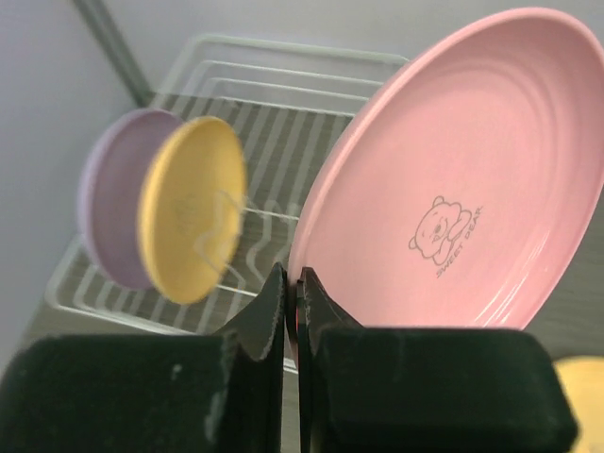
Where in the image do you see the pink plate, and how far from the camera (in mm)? [453, 179], 175 mm
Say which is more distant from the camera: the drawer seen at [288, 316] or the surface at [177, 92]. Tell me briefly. No drawer in view, so I can't say.
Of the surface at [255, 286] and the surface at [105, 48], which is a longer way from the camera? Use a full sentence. Of the surface at [255, 286] and the surface at [105, 48], the one with the larger depth is the surface at [105, 48].
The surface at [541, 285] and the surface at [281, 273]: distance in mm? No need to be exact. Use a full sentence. The vector from the surface at [541, 285] to the surface at [281, 273] has a length of 178 mm.
